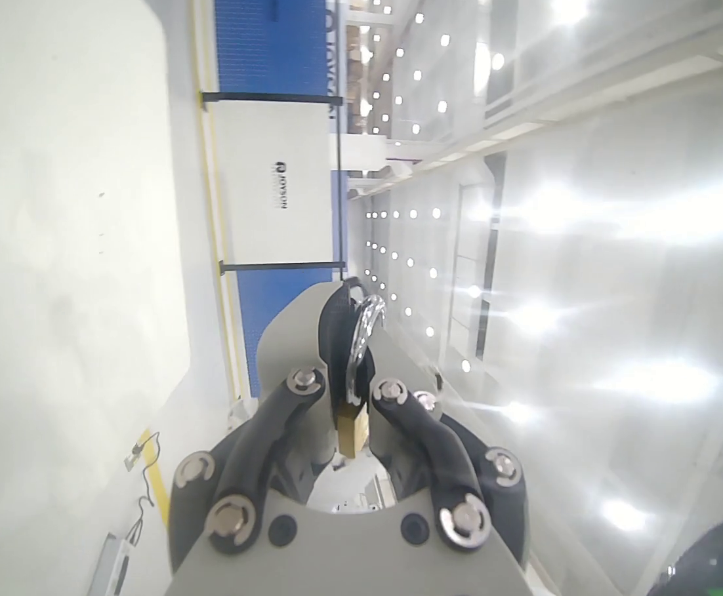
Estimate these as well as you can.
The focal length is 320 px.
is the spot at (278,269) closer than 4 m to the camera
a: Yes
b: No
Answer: a: Yes
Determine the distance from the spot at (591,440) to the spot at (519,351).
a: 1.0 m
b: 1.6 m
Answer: b: 1.6 m
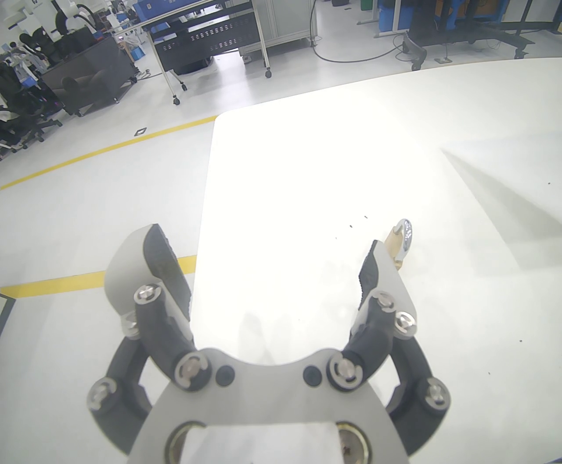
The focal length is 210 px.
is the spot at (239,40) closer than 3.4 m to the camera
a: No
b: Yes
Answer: b: Yes
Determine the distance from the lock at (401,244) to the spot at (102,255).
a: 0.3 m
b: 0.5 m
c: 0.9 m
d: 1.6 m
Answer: d: 1.6 m
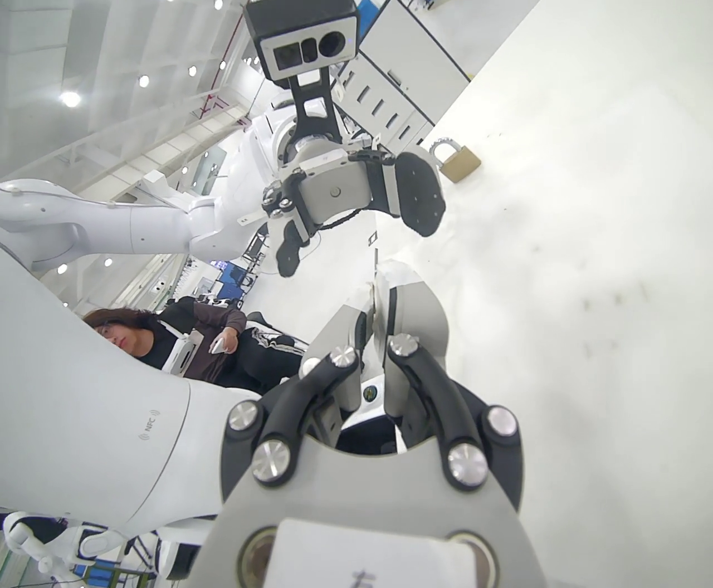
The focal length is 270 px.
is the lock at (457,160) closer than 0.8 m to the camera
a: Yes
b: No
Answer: a: Yes
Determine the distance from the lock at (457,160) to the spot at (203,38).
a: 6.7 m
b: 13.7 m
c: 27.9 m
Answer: a: 6.7 m
